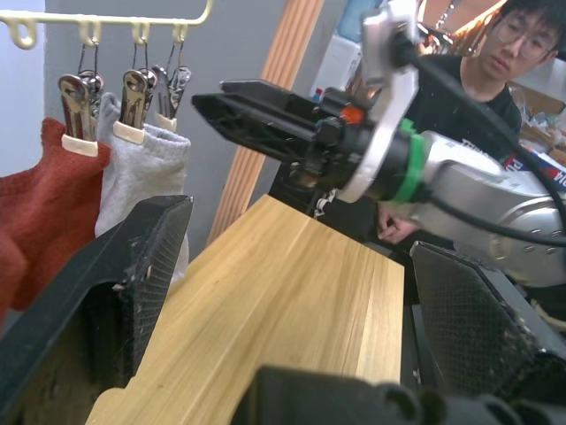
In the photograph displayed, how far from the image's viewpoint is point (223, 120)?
0.215 m

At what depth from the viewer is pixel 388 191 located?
21.3cm

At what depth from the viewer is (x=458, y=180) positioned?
0.205 metres

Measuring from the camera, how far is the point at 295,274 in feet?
1.559

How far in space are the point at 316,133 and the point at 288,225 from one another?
1.274 ft

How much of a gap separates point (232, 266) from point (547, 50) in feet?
2.879

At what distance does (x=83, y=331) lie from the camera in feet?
0.185

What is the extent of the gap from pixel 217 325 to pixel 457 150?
0.966ft

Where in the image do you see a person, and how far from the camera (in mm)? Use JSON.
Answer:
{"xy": [494, 52], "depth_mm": 834}

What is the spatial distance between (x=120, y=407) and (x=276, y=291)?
0.209m

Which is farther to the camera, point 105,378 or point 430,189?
point 430,189

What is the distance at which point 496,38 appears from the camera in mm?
831

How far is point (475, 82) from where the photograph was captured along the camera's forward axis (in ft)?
2.873

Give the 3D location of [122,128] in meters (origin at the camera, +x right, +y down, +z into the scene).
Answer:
(-0.090, -0.048, 0.195)

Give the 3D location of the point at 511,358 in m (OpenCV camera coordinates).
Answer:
(0.041, 0.026, 0.062)

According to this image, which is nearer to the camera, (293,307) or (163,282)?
(163,282)

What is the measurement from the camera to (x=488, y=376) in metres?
0.066

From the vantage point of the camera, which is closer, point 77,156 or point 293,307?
point 77,156
